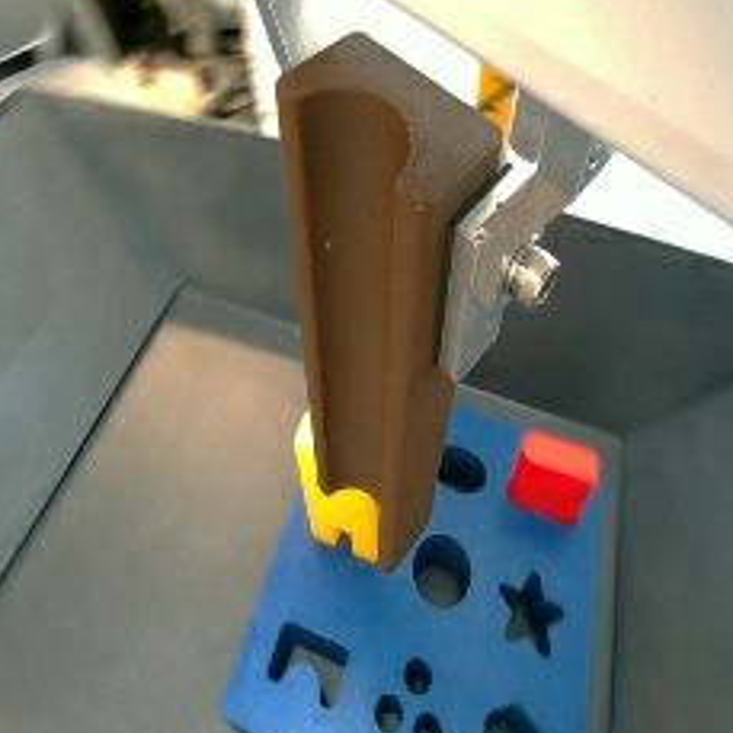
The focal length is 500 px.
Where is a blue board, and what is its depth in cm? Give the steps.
Pixel: (350, 667)
Opposite edges: (264, 587), (593, 605)
Size in the image = √((593 - 264)² + (605 - 587)²) = 329 px
Actual size ≈ 23.7 cm
Distance from the camera = focal length · actual size / size in the image = 500 · 23.7 / 329 = 36.0 cm
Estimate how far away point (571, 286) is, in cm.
41.7
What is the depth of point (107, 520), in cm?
44.6
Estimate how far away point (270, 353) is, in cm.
52.8
